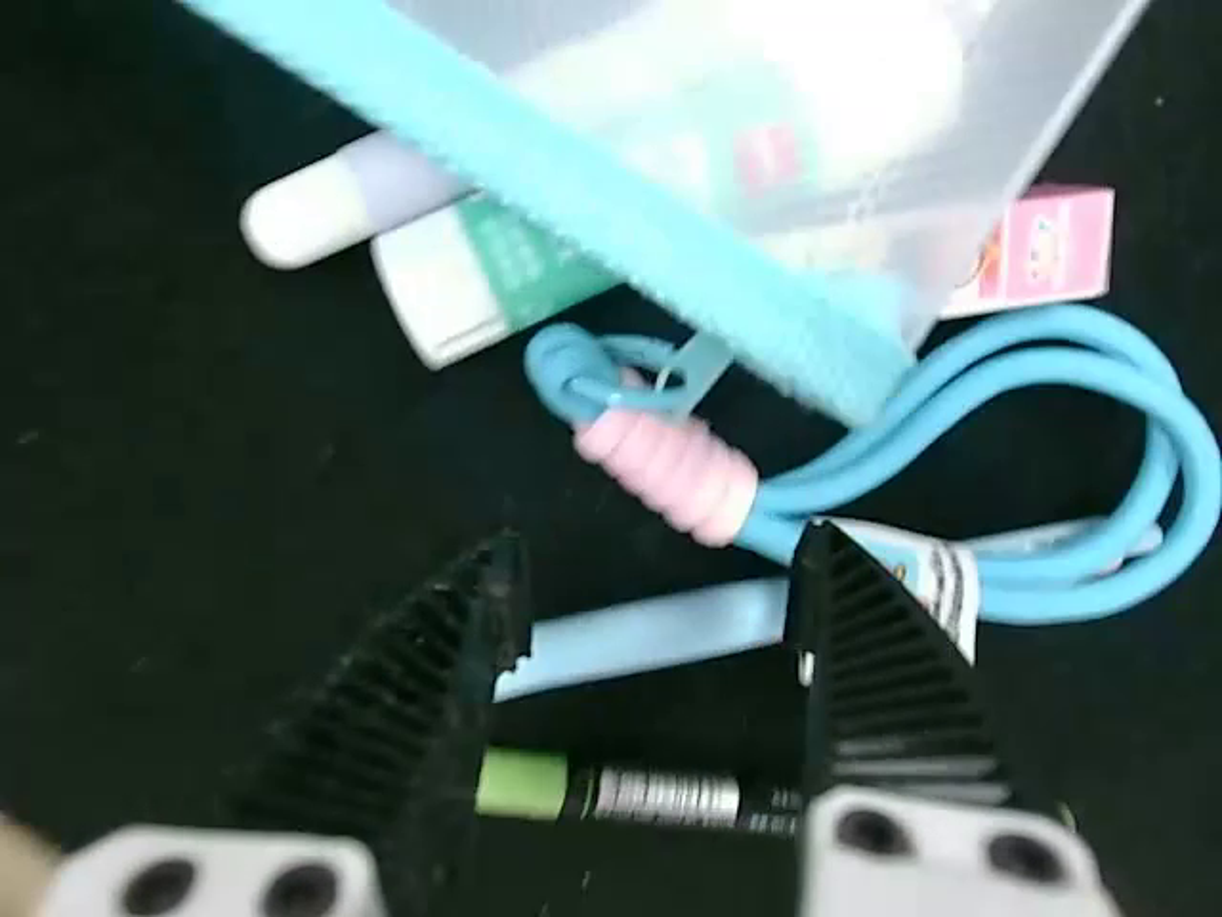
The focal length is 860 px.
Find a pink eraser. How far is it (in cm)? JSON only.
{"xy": [1041, 251], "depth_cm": 13.3}
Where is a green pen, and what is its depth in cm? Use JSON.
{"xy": [611, 788], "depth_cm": 16.6}
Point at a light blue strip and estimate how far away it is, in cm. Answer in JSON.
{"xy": [640, 637], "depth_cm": 16.2}
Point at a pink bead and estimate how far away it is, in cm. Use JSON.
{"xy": [669, 476], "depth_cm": 13.9}
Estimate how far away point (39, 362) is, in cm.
13.3
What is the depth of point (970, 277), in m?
0.133
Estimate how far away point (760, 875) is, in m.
0.192
